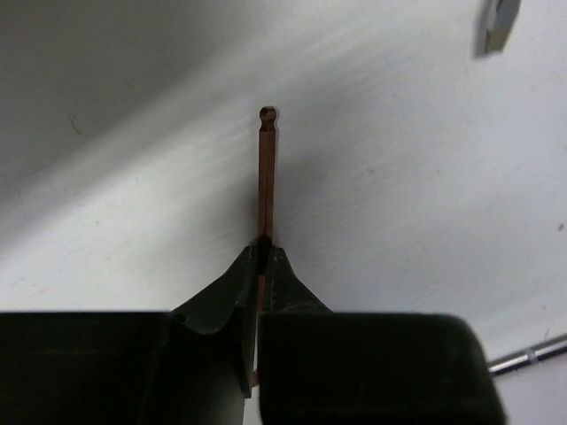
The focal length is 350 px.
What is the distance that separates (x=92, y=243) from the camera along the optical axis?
14.8cm

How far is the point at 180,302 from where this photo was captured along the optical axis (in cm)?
16.3

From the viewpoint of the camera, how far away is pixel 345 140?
13.1 cm

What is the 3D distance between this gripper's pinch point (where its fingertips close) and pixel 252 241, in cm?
0.8

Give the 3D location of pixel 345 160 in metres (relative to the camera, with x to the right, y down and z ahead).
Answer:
(0.026, -0.021, 0.135)

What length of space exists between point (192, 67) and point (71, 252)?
0.095 meters

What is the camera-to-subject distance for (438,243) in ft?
0.501

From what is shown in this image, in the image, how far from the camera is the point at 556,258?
0.158 m

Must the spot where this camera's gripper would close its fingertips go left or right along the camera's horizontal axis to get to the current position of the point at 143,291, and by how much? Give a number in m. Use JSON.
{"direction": "left", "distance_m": 0.056}

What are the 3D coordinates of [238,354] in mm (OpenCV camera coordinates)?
(-8, 30, 76)

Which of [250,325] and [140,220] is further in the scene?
[140,220]

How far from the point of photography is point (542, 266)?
160 millimetres

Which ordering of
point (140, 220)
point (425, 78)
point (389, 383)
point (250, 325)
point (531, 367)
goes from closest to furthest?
point (389, 383)
point (250, 325)
point (425, 78)
point (140, 220)
point (531, 367)

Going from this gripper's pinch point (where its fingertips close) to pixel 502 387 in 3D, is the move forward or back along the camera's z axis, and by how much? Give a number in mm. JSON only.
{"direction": "forward", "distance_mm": 45}

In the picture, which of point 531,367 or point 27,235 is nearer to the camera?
point 27,235

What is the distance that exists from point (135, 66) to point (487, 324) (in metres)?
0.197

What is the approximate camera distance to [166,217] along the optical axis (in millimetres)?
143

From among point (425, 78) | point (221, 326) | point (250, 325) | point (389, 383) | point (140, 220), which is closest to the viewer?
point (389, 383)

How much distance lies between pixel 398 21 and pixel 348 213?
71 mm

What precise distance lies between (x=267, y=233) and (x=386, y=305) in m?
0.070

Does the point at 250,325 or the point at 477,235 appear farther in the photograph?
the point at 477,235

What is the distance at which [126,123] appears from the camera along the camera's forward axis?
12.6 cm

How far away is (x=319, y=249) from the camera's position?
152mm

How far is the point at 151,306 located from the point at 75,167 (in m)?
0.072

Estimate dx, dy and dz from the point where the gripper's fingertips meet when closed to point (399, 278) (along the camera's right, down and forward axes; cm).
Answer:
(6.2, 1.2, 1.1)

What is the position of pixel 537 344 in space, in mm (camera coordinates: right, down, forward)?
(138, 68, 182)

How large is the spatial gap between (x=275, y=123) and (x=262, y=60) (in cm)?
2.2
